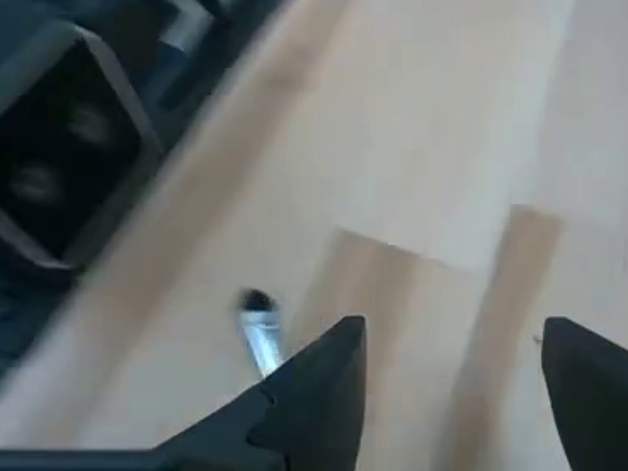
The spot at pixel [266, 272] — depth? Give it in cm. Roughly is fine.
The range from the camera to the spot at pixel [266, 272] is 15 cm.
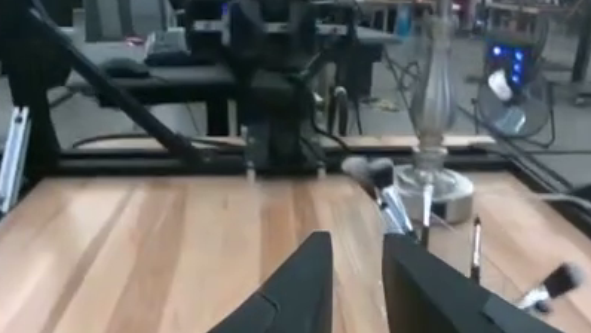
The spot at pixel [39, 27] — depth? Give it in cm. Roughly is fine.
The range from the camera to the spot at pixel [39, 27] is 64 cm.
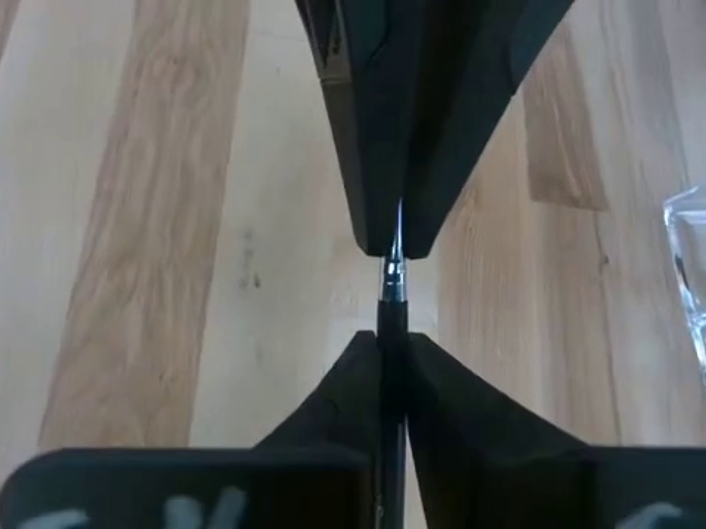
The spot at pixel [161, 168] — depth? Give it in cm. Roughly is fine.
The range from the camera to the spot at pixel [161, 168] is 18 cm.
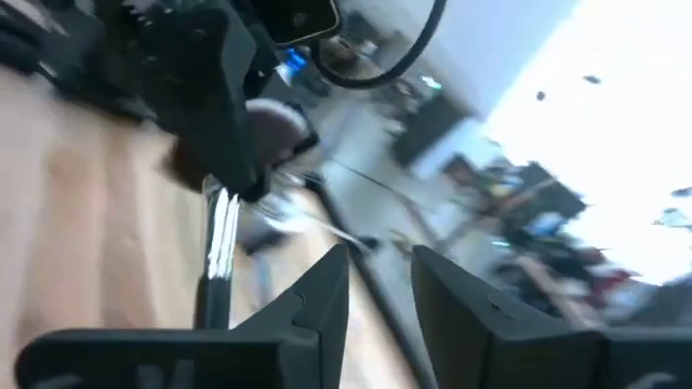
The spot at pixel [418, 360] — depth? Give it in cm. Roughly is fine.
The range from the camera to the spot at pixel [418, 360] is 46 cm.
